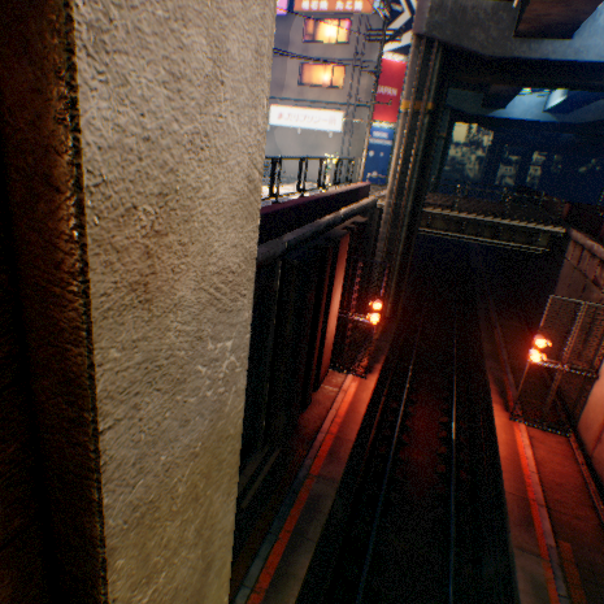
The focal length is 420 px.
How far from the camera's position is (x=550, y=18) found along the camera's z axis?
1487 cm

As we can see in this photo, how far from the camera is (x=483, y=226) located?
79.7 feet

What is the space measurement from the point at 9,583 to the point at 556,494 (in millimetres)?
14357

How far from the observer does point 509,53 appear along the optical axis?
17502 millimetres

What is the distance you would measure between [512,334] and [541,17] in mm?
15280

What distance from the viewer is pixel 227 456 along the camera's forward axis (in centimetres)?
335

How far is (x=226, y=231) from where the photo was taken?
2477 millimetres

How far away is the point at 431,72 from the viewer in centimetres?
1889

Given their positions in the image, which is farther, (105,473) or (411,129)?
(411,129)

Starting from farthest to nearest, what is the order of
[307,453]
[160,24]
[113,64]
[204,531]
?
1. [307,453]
2. [204,531]
3. [160,24]
4. [113,64]

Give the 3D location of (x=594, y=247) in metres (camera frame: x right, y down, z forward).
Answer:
(11.54, -2.16, 16.66)

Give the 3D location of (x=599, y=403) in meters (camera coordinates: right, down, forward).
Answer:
(9.62, 3.28, 13.77)

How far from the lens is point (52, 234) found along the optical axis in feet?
5.08

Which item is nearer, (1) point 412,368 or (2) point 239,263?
(2) point 239,263

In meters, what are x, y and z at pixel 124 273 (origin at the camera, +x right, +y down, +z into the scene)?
(-0.75, -0.12, 1.72)

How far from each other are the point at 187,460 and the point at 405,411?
16.0 metres

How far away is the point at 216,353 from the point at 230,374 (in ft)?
1.17

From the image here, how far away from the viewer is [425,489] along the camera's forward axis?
13658 millimetres

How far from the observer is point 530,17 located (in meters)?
15.0

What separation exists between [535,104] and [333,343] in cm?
3611

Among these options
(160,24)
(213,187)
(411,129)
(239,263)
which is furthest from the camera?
(411,129)

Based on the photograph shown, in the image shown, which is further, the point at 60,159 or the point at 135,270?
the point at 135,270

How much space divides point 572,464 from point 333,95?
28.3 metres
